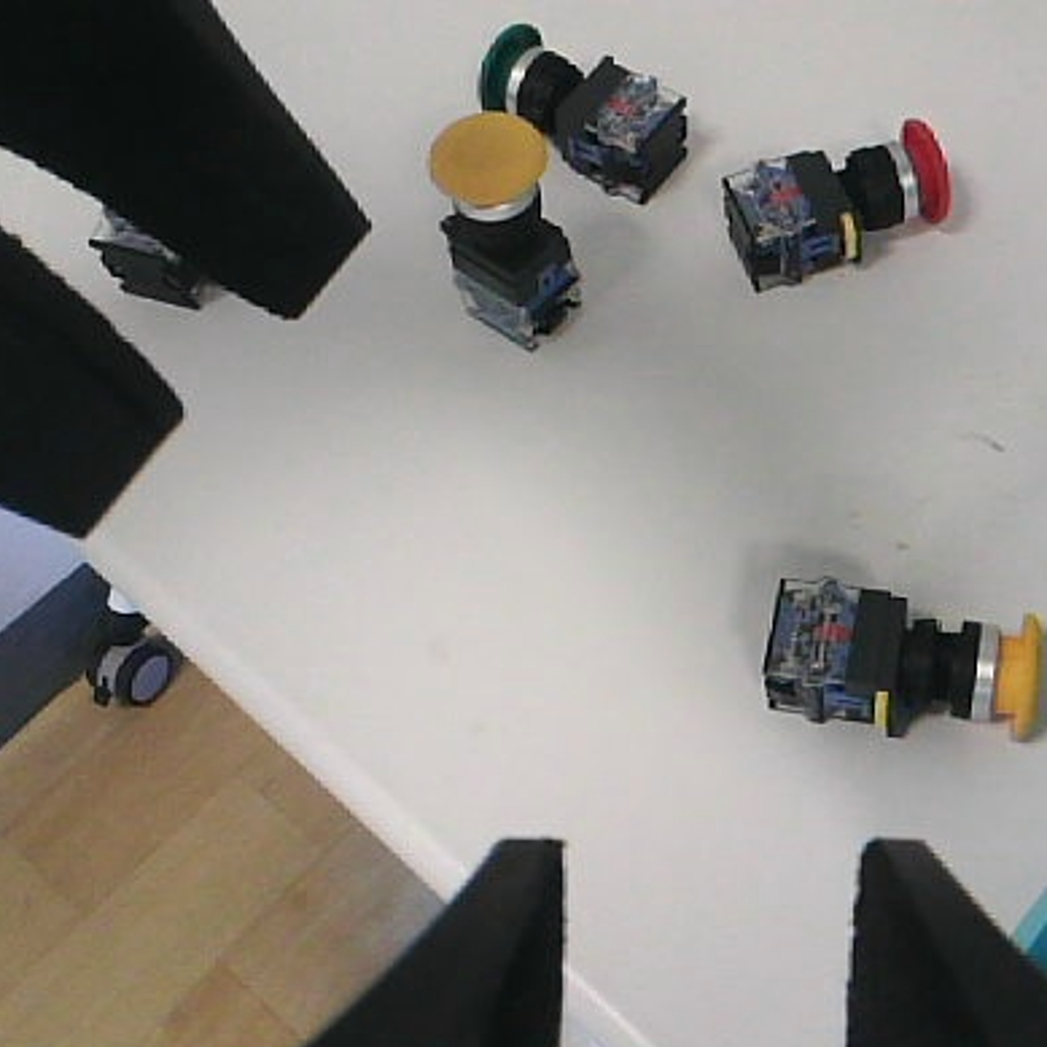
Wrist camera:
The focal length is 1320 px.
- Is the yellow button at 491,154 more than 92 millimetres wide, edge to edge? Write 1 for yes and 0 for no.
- 0
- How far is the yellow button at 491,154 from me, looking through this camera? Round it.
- 17 inches.
